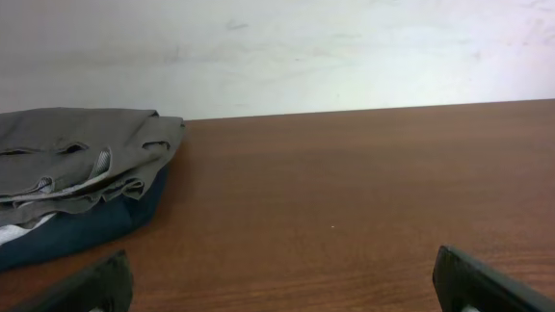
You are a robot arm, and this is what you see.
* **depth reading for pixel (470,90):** 613 millimetres
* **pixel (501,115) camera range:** 575 millimetres
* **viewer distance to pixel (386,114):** 601 millimetres
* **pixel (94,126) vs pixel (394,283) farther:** Pixel (94,126)
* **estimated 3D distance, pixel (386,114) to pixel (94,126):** 495 millimetres
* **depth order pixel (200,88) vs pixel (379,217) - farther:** Pixel (200,88)
